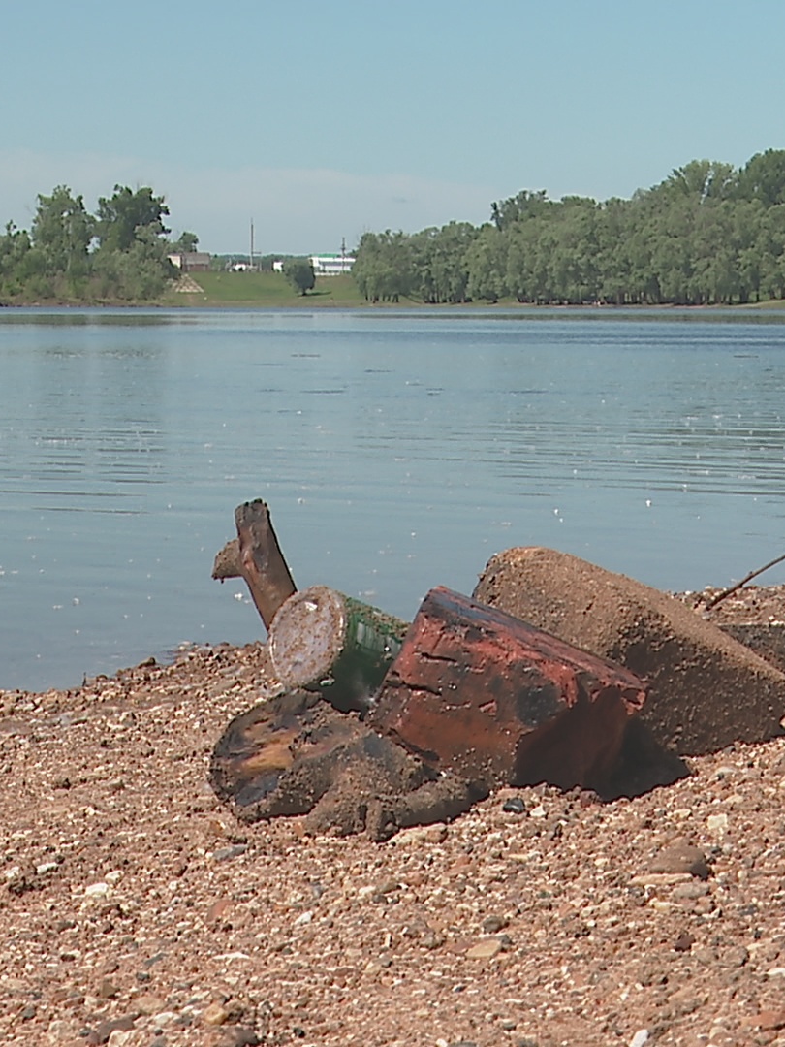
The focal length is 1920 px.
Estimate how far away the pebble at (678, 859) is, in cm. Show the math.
Endpoints: (646, 865), (711, 871)
Physical size ~ 20.2 cm
Apparent size = sqrt((711 - 646)**2 + (871 - 865)**2) = 65 px
Depth = focal length * physical size / apparent size = 1920 * 20.2 / 65 = 596.7 cm
